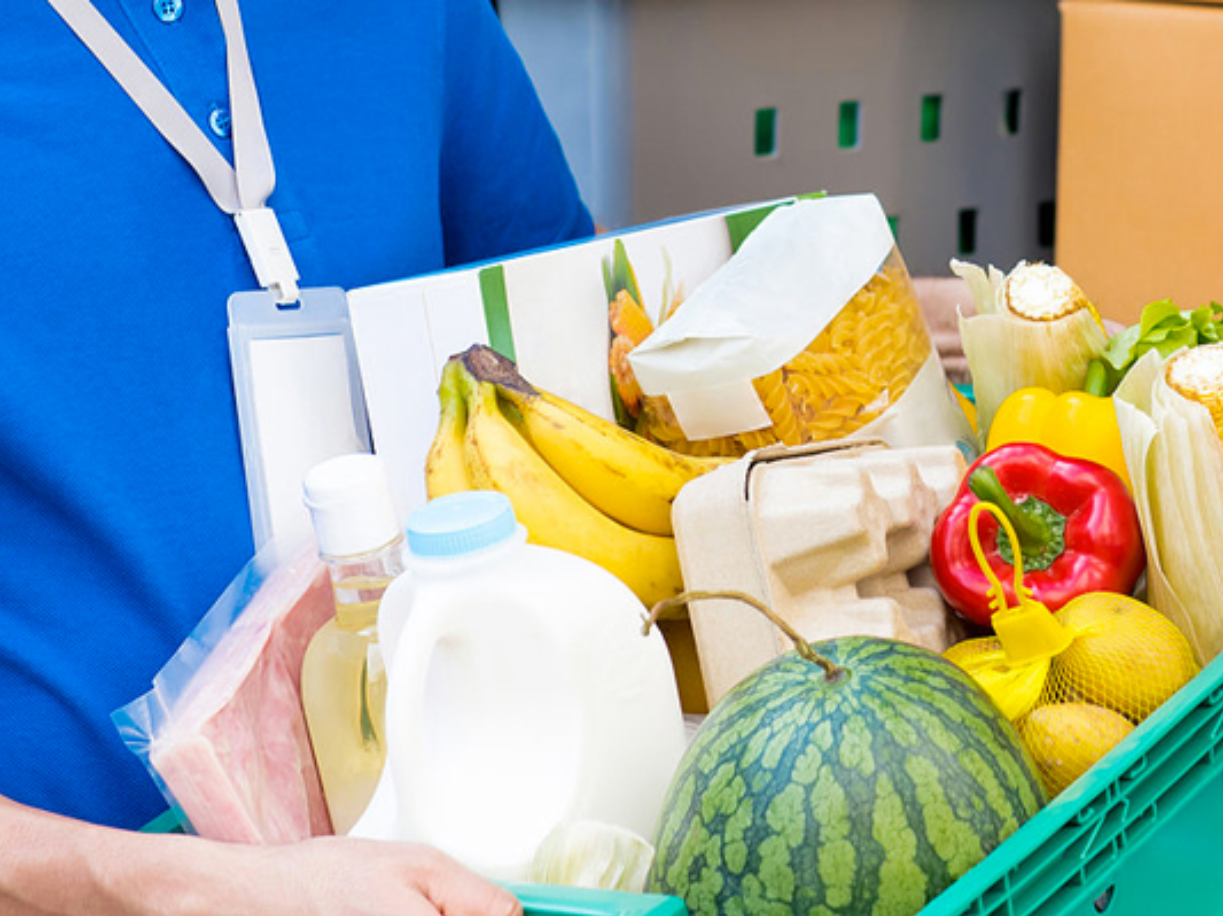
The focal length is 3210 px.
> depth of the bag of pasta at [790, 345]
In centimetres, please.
Close to 186.3 centimetres.
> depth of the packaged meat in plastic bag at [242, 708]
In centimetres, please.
Close to 160.1 centimetres.
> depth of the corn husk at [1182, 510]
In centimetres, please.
Close to 170.0 centimetres.
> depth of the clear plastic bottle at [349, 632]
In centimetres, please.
Close to 163.1 centimetres.
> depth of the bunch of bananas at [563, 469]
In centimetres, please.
Close to 180.5 centimetres.
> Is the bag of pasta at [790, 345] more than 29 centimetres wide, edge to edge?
no
